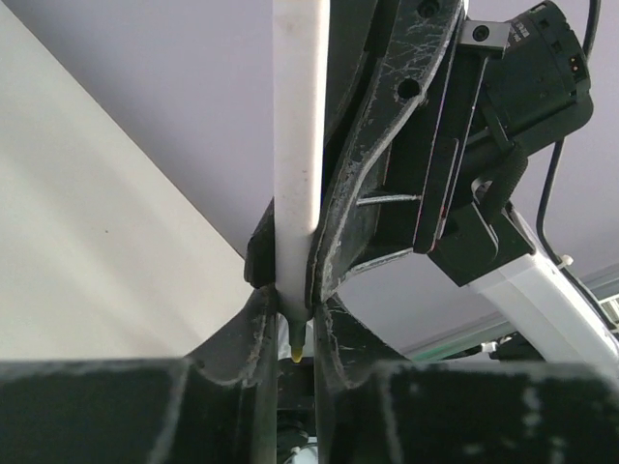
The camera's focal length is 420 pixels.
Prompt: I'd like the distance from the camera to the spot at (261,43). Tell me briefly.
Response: The depth of the spot at (261,43) is 59.5 cm.

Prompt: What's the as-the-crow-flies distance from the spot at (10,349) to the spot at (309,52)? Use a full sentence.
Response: The spot at (10,349) and the spot at (309,52) are 43.3 cm apart.

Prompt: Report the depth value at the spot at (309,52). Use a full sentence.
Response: In this image, the depth of the spot at (309,52) is roughly 9.0 cm.

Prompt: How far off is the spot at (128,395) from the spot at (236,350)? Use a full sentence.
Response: In the real scene, the spot at (236,350) and the spot at (128,395) are separated by 5.0 cm, point to point.

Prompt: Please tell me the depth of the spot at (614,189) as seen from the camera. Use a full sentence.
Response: In camera coordinates, the spot at (614,189) has a depth of 60.1 cm.

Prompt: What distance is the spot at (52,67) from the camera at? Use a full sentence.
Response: From the look of it, the spot at (52,67) is 59.1 cm from the camera.

